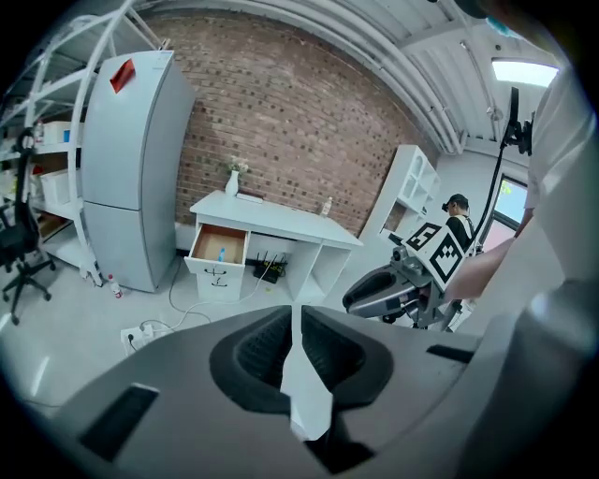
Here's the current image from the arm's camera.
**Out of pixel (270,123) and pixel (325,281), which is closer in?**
pixel (270,123)

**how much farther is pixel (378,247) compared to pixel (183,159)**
84.1 cm

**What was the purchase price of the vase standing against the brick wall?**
The price of the vase cannot be determined from the photo.

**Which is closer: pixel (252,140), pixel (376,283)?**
pixel (376,283)

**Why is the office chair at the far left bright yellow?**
The chair is black, not yellow.

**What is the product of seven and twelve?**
Eighty-four.

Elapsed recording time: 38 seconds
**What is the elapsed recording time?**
38 seconds.

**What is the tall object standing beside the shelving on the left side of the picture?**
A refrigerator.

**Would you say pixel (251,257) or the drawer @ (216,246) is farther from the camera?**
pixel (251,257)

